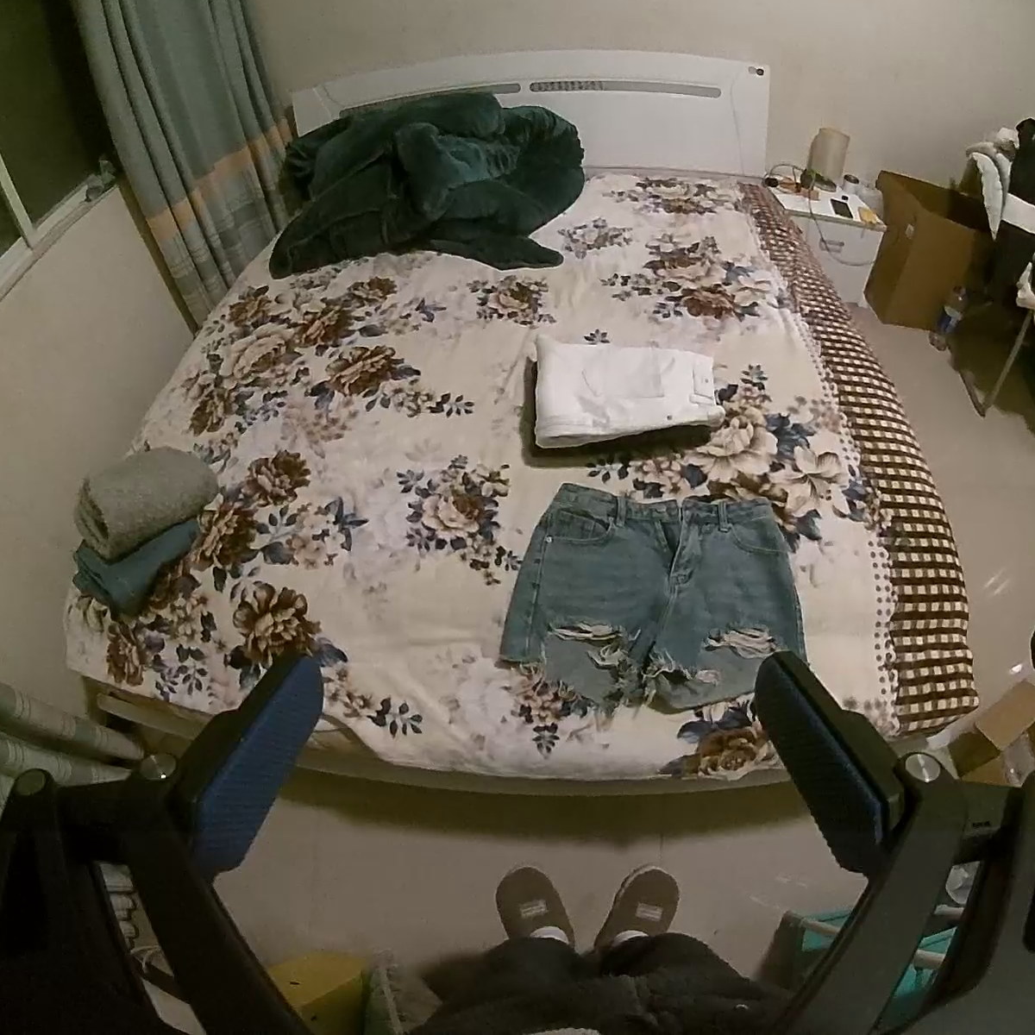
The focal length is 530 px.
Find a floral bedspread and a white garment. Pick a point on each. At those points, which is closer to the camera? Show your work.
Floral bedspread: at (356, 402), depth ≈ 97.0 cm
White garment: at (591, 390), depth ≈ 84.4 cm
Comparison: 84.4 < 97.0
Closer: white garment
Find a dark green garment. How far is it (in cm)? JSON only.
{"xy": [456, 172], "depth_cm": 119.1}
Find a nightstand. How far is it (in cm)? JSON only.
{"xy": [844, 242], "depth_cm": 154.0}
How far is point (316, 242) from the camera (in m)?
1.26
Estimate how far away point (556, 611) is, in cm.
72.4
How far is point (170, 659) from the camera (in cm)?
69.7
